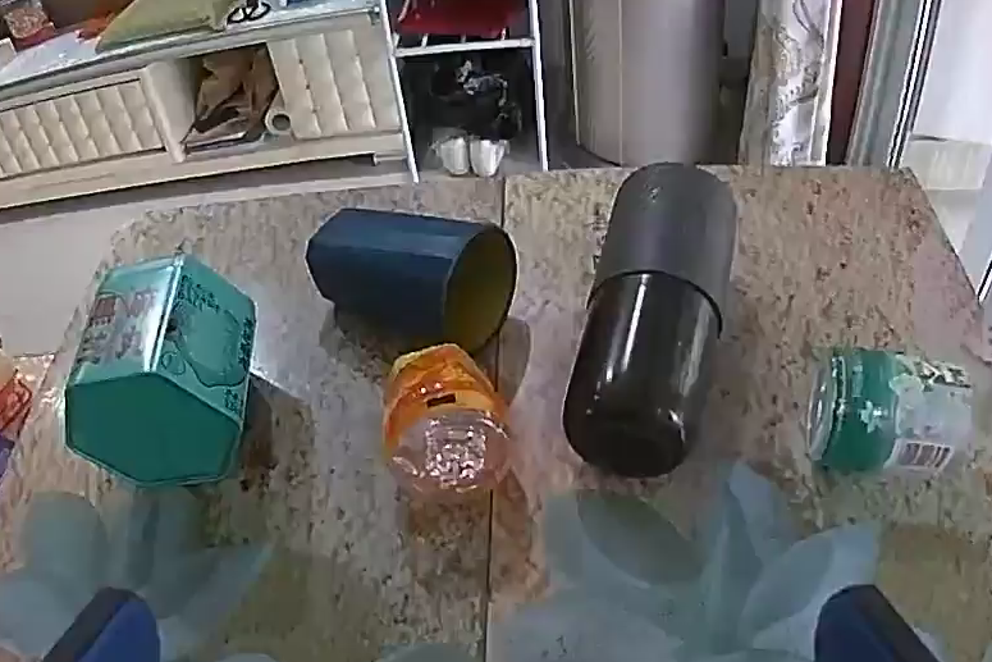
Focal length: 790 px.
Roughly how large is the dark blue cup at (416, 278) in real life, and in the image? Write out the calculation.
Physical size ≈ 12.7 cm
Opposite edges: (309, 265), (512, 291)
Apparent size = √((512 − 309)² + (291 − 265)²) = 205 px
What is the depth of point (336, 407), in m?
0.456
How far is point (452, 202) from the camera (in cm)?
57.0
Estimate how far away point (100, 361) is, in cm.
36.5
